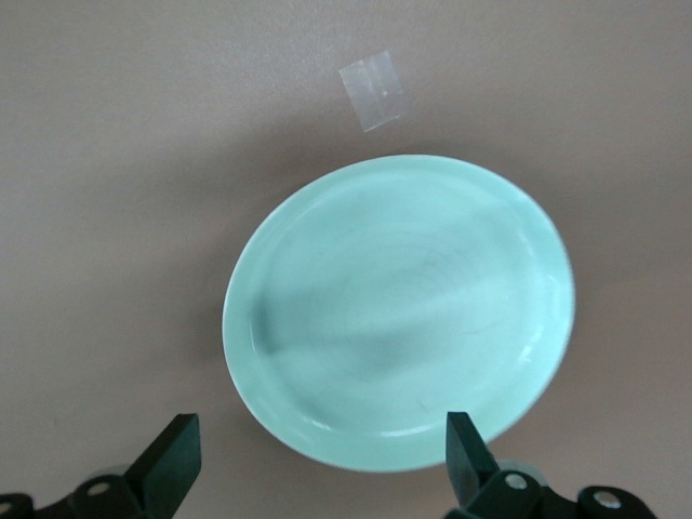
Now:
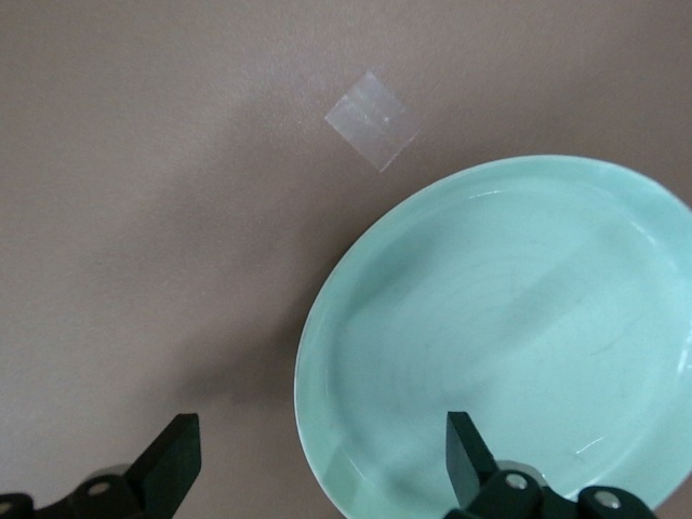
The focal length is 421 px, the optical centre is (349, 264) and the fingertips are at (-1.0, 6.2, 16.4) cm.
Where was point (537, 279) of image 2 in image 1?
[445, 259]
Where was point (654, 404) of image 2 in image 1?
[491, 385]
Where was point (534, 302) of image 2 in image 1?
[436, 276]
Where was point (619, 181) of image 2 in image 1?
[525, 208]
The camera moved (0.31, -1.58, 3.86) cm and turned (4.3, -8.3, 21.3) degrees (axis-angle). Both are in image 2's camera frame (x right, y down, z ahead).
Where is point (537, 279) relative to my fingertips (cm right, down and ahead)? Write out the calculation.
Same point in image 1: (445, 259)
Lens distortion: small
Corrected for the turn = (445, 259) rotated by (-4.3, 8.3, -21.3) degrees = (507, 243)
Shift in y = 243 - 279 = -36 px
Pixels from centre = 243 - 264 = -21 px
Depth = (focal length * move down - pixels from centre * move ahead) / shift = (421 * (-1.58) - (-21) * 3.86) / (-36) = (-665.18 - (-81.06)) / (-36) = -584.12 / (-36) = 16.2 cm
Right of the camera = (x - centre x) * depth / focal length = (537 - 349) * 16.2 / 421 = 7.2 cm
Down from the camera = (y - centre y) * depth / focal length = (279 - 264) * 16.2 / 421 = 0.6 cm
Offset = (right, down, depth) - fingertips = (7.2, 0.6, 16.2) - (-1.0, 6.2, 16.4) = (8.2, -5.6, -0.2) cm
If I closed now, would that point be between the fingertips? no
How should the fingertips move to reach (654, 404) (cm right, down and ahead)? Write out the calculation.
Same point in image 1: (491, 385)
Lens distortion: small
Corrected for the turn = (491, 385) rotated by (-4.3, 8.3, -21.3) degrees = (610, 351)
Shift in y = 351 - 404 = -53 px
Pixels from centre = 351 - 264 = 87 px
Depth = (focal length * move down - pixels from centre * move ahead) / shift = (421 * (-1.58) - 87 * 3.86) / (-53) = (-665.18 - 335.82) / (-53) = -1001 / (-53) = 18.9 cm
Right of the camera: about 13.9 cm
Down from the camera: about 6.4 cm
Offset = (right, down, depth) - fingertips = (13.9, 6.4, 18.9) - (-1.0, 6.2, 16.4) = (14.9, 0.2, 2.5) cm
If I closed now, would that point be between the fingertips? no
